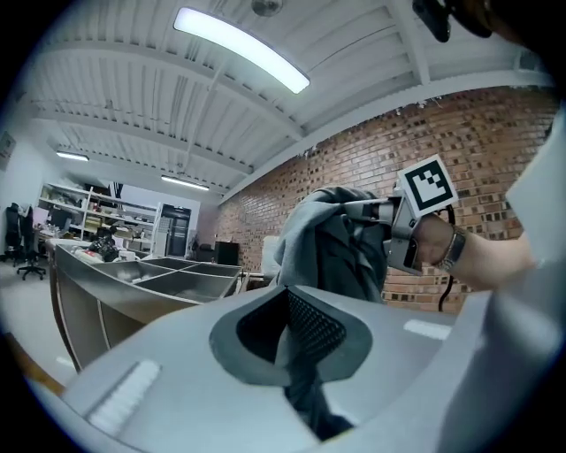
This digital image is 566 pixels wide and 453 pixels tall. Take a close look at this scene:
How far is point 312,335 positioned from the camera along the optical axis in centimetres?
7.2

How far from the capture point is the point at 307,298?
0.274ft

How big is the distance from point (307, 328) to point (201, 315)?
0.068m

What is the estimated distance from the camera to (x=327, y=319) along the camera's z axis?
6.3 cm

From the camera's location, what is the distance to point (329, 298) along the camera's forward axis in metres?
0.082

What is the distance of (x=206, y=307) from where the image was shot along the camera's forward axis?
0.066 meters

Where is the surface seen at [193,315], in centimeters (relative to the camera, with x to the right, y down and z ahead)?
(-5.2, 5.2, 5.6)

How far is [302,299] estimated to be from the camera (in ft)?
0.276

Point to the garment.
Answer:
(336, 238)

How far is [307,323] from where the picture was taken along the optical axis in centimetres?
7.8

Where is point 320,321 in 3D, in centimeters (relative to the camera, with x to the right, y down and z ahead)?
(2.0, 5.9, 6.8)

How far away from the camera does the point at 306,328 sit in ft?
0.256
